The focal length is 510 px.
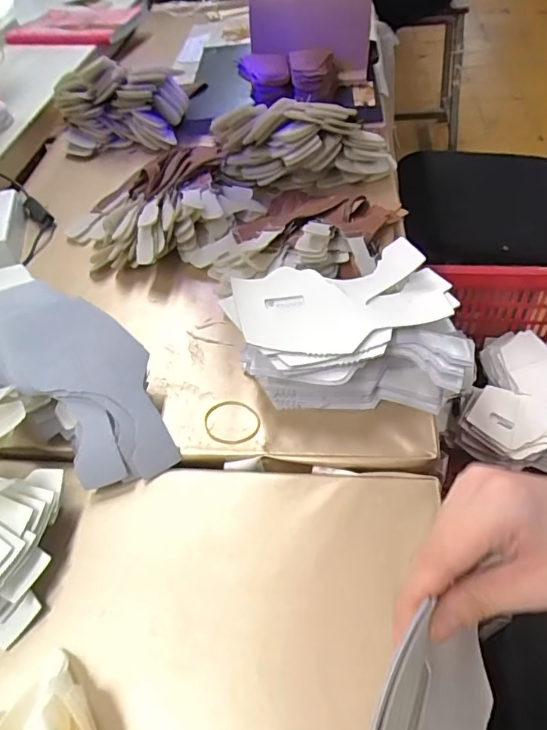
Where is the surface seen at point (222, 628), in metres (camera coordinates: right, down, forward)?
(-0.034, 0.176, 0.338)

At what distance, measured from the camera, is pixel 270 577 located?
13.97 inches

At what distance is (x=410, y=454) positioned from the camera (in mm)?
406

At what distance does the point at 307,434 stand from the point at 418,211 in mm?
897

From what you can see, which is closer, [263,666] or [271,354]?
[263,666]

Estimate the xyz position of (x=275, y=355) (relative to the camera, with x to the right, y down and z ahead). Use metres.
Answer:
(0.002, -0.008, 0.409)

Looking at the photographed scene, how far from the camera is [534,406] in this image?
29.30 inches

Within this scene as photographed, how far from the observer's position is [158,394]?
0.460m

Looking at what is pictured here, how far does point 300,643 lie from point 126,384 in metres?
0.233

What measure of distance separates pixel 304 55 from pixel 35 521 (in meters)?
0.699

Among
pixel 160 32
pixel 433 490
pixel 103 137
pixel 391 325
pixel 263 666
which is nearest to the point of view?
pixel 263 666

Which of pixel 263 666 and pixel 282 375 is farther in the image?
pixel 282 375

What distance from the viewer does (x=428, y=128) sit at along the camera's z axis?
2.004 m

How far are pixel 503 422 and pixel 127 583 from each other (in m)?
0.570

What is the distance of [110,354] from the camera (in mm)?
426

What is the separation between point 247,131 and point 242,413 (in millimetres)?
372

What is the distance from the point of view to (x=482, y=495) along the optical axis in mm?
227

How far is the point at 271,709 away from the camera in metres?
0.308

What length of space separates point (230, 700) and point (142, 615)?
80mm

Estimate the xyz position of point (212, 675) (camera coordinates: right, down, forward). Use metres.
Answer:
(-0.039, 0.197, 0.322)

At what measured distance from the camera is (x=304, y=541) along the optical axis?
36.8cm

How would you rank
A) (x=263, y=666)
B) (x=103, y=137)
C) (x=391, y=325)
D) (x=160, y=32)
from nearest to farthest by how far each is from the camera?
(x=263, y=666)
(x=391, y=325)
(x=103, y=137)
(x=160, y=32)

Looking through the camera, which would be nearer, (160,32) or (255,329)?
(255,329)
